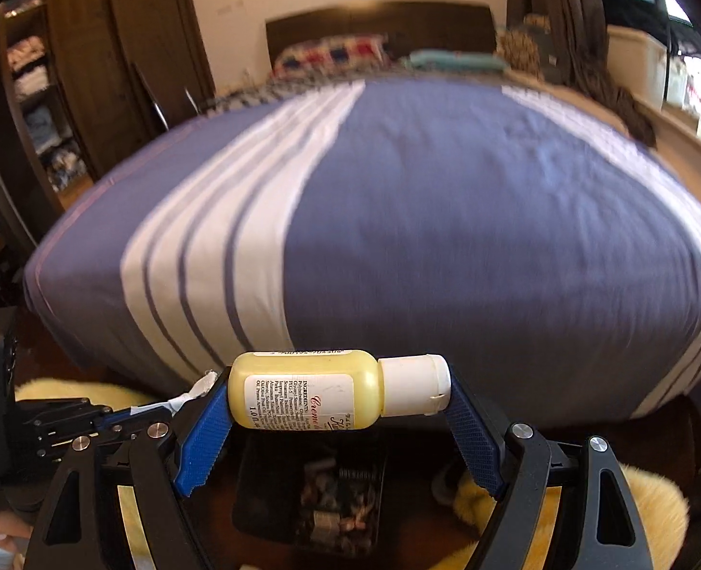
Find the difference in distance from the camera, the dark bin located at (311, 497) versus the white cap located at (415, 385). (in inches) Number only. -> 13.9
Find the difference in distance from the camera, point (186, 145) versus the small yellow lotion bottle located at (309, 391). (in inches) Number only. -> 18.4
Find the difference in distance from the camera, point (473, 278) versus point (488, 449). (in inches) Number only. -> 4.8
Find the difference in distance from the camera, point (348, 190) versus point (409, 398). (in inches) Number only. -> 5.5
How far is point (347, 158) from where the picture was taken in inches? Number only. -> 11.3
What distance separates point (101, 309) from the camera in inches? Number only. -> 10.6
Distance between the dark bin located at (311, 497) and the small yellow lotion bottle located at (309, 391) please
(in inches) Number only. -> 20.2
